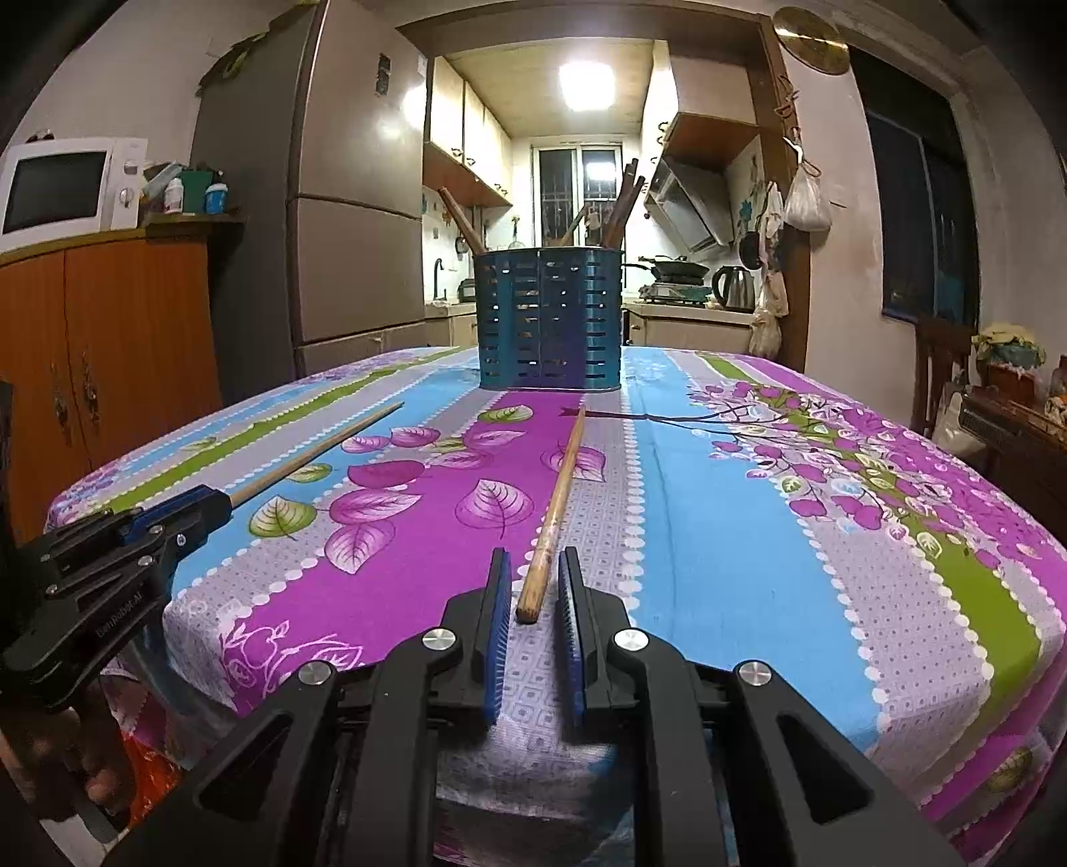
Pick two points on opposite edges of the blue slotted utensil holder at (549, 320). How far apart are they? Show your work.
Actual size: about 14.4 cm
Edge pixels: (477, 318), (621, 319)
Size in the image = sqrt((621 - 477)^2 + (319 - 318)^2) = 144 px
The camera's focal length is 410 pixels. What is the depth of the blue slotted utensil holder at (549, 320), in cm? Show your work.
Depth = focal length * actual size / size in the image = 410 * 14.4 / 144 = 41.0 cm
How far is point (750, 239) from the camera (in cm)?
119.2
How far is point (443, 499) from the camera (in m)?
0.191
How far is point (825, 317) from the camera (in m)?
1.102
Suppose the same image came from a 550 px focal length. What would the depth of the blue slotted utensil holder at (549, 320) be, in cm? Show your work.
Depth = focal length * actual size / size in the image = 550 * 14.4 / 144 = 55.0 cm
